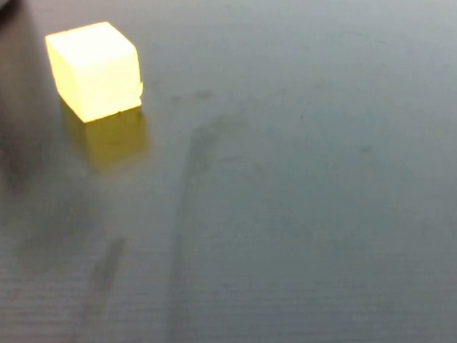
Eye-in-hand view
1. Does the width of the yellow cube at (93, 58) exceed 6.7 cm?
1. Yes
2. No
2.
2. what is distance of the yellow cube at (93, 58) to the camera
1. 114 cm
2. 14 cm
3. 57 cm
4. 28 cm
4.
